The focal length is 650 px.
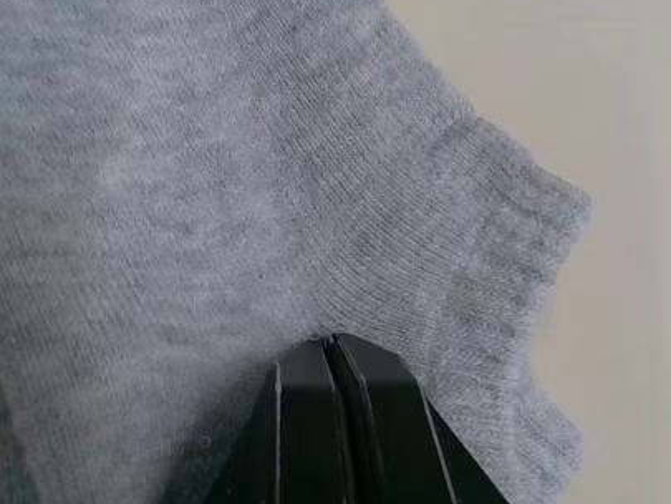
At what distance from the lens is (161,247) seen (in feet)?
0.275

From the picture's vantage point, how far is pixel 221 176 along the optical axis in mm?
94

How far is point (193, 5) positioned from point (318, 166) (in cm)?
3.1

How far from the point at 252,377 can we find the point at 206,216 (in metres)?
0.023

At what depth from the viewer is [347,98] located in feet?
0.340

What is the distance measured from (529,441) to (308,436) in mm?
48

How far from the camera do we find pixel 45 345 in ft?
0.233

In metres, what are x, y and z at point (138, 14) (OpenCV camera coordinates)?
(-0.029, -0.035, 0.095)

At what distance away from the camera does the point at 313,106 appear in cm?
10.3

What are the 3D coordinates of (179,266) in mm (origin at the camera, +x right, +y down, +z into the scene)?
(-21, 2, 85)

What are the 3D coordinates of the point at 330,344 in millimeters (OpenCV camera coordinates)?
(-1, 12, 87)

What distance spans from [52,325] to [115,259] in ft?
0.037

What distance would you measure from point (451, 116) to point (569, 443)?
5.5 centimetres

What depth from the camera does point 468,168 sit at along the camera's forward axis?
0.346 feet

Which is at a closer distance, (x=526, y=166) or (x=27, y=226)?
(x=27, y=226)

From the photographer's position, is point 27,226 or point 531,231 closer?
point 27,226

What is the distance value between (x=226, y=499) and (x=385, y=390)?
2.2cm

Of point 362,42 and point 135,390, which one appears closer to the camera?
point 135,390

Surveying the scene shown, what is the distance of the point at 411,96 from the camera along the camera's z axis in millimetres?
106

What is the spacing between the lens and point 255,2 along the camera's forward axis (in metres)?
0.104

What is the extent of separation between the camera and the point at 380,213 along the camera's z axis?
0.101m
